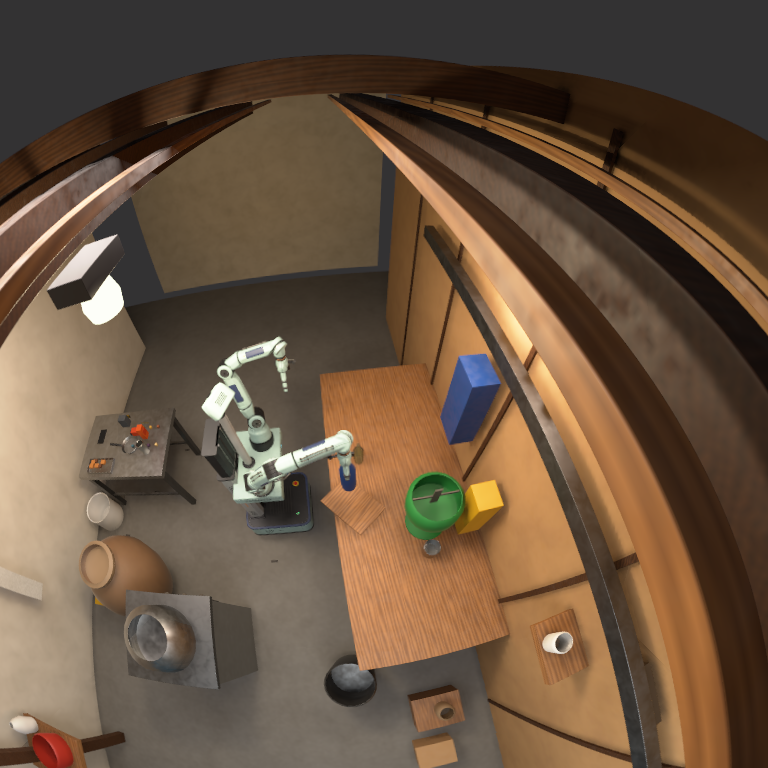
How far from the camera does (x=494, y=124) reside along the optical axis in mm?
957

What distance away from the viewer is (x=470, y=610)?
1.656 metres

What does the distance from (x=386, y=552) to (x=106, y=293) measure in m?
1.905

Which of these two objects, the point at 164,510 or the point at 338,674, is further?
the point at 164,510

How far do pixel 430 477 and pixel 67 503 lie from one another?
3.227 metres

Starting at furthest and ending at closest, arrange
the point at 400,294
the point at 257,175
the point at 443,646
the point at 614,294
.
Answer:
the point at 257,175 > the point at 400,294 > the point at 443,646 > the point at 614,294

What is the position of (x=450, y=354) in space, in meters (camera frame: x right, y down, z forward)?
(0.451, -0.200, 2.277)

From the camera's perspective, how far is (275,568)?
2470mm

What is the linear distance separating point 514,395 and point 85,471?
3278mm

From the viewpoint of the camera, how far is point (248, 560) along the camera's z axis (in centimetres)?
248.6

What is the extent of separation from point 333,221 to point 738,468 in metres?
5.263

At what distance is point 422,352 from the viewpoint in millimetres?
2963

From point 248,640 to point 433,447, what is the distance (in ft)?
6.839

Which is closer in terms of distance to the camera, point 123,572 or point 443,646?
point 443,646

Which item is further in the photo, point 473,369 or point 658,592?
point 473,369

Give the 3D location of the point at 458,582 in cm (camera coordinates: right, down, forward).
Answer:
(44.6, 118.9, 177.1)

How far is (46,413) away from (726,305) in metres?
3.717

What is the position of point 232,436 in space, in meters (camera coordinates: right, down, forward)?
(-0.851, 0.295, 1.771)

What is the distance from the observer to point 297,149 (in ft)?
12.115

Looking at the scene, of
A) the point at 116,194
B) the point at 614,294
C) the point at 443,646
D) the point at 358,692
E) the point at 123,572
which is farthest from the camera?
the point at 358,692

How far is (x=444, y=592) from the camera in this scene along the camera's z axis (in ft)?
5.681

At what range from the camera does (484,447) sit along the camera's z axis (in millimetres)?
1838

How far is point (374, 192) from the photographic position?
4410 millimetres
